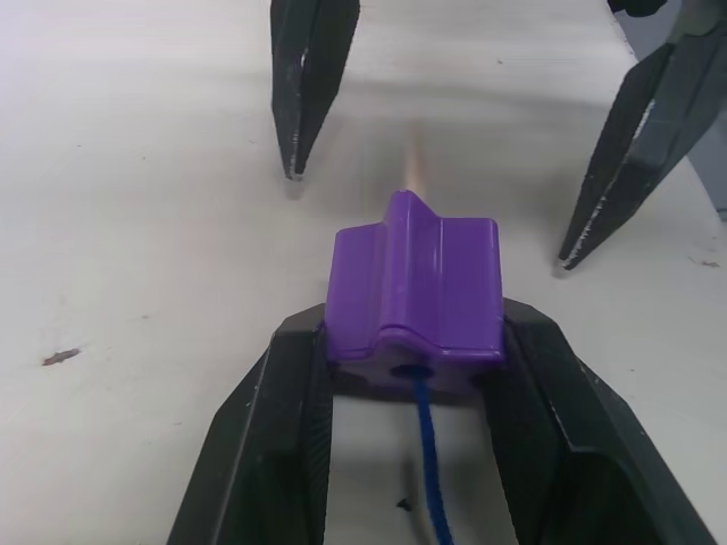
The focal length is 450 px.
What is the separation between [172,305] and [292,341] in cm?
4.9

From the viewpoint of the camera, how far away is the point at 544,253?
11.3cm

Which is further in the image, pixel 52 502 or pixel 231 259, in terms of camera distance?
pixel 231 259

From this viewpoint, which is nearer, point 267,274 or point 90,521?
point 90,521

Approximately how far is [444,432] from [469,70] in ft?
0.411

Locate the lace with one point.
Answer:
[429, 455]

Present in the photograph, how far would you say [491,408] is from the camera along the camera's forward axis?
80 millimetres

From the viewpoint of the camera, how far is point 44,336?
0.103m

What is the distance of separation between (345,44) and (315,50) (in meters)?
0.010

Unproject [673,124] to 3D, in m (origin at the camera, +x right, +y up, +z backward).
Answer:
(0.065, 0.031, -0.092)

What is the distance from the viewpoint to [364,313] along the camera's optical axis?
8.0 cm

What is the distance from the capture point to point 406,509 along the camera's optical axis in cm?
8.2

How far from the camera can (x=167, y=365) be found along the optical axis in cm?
10.0

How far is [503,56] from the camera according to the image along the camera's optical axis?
0.542 feet

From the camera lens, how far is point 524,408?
6.7cm

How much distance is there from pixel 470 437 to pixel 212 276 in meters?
0.071

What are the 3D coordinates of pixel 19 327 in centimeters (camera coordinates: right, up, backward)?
(-8.0, -1.3, -10.3)
